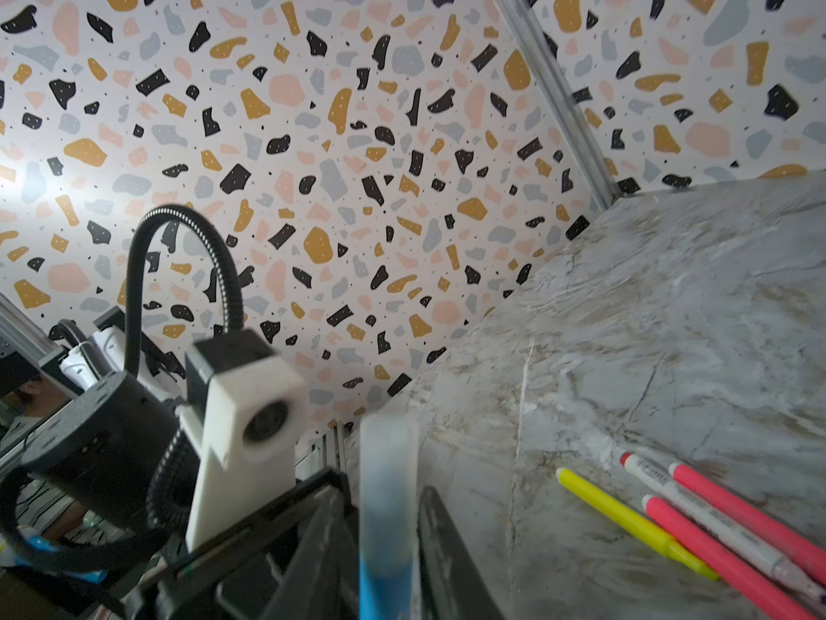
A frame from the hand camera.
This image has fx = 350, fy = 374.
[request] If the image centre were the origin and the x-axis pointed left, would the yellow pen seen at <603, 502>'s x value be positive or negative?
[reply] Negative
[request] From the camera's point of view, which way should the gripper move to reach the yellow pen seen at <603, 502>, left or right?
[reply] Right
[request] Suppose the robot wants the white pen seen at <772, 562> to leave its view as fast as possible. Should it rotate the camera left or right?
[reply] Left
